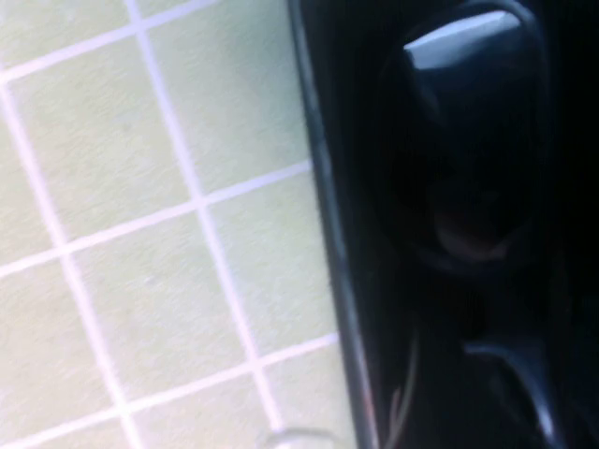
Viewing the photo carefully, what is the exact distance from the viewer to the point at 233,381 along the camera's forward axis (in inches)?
6.18

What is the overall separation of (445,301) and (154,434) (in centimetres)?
8.8

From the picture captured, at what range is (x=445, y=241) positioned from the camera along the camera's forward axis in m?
0.13

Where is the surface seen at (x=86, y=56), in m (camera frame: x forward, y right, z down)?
(0.146, -0.053, -0.045)

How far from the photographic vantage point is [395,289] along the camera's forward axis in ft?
0.46

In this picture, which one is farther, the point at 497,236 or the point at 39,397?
the point at 39,397

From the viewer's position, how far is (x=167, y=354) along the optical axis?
0.16 meters

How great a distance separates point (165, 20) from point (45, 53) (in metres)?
0.03

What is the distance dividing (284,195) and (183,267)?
3.4 cm

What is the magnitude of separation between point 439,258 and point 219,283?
59 mm

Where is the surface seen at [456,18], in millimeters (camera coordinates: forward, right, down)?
(129, 37, -48)

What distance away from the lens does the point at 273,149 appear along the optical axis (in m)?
0.15

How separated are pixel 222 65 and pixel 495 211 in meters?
0.08

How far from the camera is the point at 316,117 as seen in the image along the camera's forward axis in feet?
0.47

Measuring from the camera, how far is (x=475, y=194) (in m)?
0.13

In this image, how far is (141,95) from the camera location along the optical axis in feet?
0.48

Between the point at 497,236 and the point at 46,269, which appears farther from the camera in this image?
the point at 46,269

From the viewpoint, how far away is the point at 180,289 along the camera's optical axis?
154 mm

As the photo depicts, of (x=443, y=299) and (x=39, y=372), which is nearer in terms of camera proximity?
(x=443, y=299)

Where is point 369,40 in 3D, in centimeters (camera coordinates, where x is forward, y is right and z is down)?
(13.3, 1.8, -4.5)
